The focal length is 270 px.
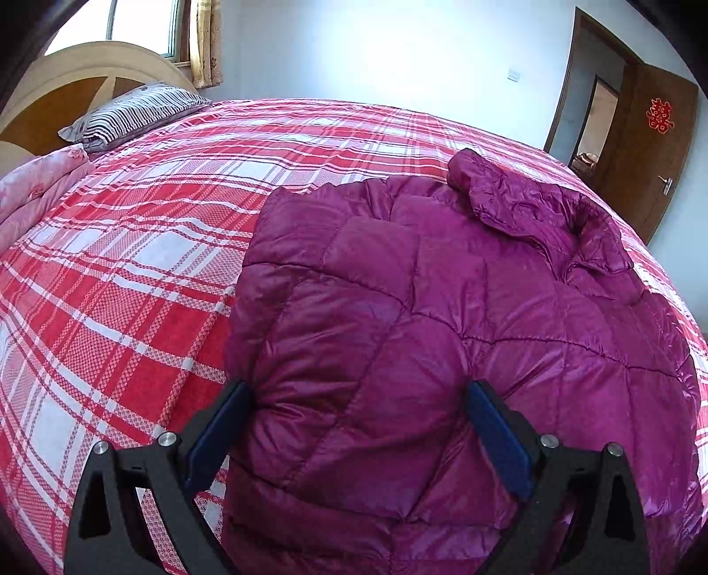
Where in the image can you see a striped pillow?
(137,111)

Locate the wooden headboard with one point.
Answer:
(67, 101)

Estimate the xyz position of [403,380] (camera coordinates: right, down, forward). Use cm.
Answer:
(1.8, 2.9, 10.0)

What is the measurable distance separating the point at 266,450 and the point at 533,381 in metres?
0.117

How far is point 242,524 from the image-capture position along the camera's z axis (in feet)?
0.232

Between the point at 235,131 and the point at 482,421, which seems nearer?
the point at 482,421

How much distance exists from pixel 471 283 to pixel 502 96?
2.182m

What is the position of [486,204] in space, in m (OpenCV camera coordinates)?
(0.093, -0.072, 0.172)

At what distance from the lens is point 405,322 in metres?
0.113

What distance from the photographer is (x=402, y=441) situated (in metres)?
0.091

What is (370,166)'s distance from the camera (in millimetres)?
326

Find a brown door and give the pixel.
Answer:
(642, 149)

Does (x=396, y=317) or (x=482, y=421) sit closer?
(x=482, y=421)

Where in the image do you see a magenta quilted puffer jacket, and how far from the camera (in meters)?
(443,318), 0.117 meters

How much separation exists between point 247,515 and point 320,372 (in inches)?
2.57

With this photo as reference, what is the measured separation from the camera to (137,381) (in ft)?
0.355

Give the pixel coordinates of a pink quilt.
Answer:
(35, 185)

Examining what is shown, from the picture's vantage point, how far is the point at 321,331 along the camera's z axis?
106 millimetres

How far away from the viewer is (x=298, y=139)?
38.5cm

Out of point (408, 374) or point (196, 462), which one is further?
point (408, 374)

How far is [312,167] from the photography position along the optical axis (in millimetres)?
306

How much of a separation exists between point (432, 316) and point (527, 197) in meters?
0.259
